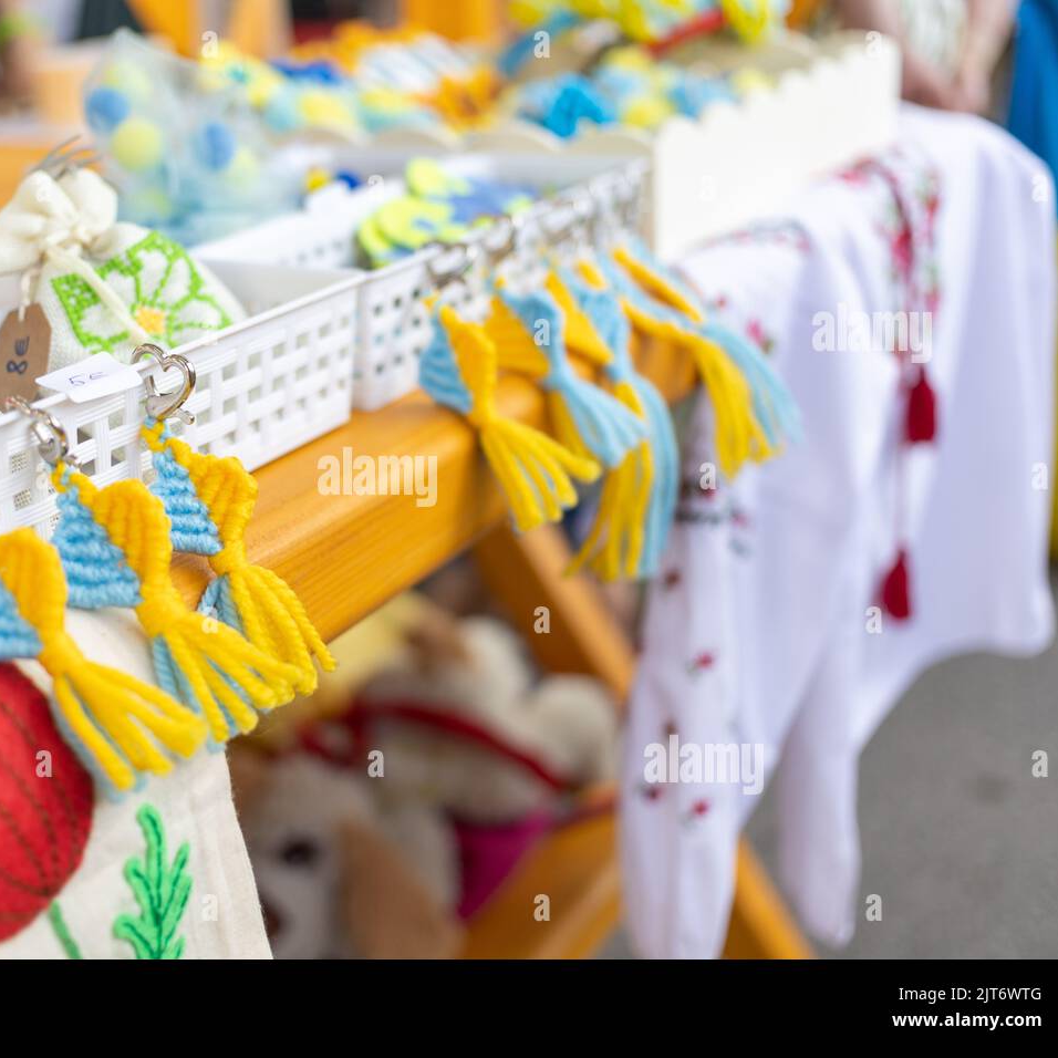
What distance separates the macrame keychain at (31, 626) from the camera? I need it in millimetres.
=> about 594 millimetres
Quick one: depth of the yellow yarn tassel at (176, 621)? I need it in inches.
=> about 24.2 inches
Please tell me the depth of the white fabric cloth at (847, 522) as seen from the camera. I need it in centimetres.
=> about 104.3 centimetres
